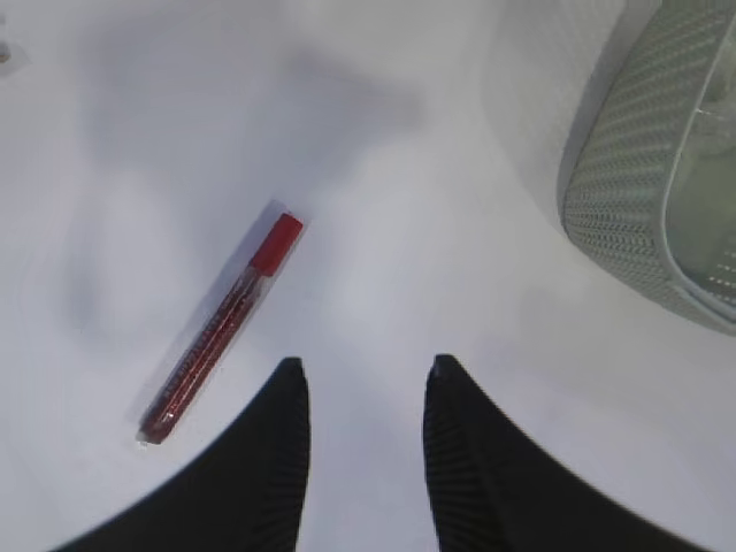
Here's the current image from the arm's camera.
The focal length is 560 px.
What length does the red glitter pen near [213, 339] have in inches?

5.1 in

